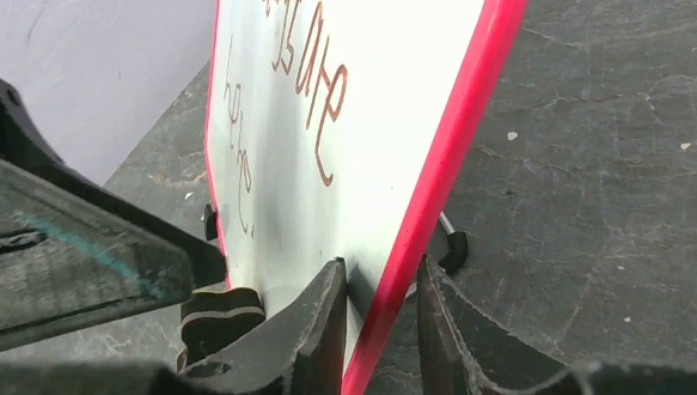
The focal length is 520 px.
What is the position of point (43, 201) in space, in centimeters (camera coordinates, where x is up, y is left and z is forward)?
(-0.1, 7.1, 12.6)

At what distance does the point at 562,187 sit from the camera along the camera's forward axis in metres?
0.279

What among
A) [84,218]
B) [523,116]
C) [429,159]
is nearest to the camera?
[429,159]

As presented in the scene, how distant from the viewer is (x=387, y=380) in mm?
280

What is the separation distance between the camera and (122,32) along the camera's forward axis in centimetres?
67.4

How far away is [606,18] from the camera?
324 millimetres

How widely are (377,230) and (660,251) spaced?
17.2cm

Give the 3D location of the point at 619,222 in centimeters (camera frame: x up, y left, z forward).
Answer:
(-1.2, -13.7, 24.9)

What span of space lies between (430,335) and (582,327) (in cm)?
16.2

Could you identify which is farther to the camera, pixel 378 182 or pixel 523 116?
pixel 523 116

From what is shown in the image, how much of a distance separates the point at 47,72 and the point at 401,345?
0.577 metres

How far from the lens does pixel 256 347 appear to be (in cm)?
8.7

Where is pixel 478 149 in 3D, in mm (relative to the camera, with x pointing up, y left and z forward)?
(31, -85, 329)

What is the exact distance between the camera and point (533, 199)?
0.286 m

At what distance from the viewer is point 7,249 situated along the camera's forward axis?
12.4 cm

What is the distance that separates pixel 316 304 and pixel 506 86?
27.9 cm

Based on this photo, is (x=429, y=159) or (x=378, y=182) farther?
(x=378, y=182)

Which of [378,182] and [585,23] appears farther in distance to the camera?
[585,23]

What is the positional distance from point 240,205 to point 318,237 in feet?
0.482

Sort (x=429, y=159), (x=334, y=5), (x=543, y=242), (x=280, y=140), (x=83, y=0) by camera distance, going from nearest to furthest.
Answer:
1. (x=429, y=159)
2. (x=334, y=5)
3. (x=280, y=140)
4. (x=543, y=242)
5. (x=83, y=0)

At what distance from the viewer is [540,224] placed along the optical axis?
27.4cm

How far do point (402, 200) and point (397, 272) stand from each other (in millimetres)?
17

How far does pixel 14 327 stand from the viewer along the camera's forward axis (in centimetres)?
12.4
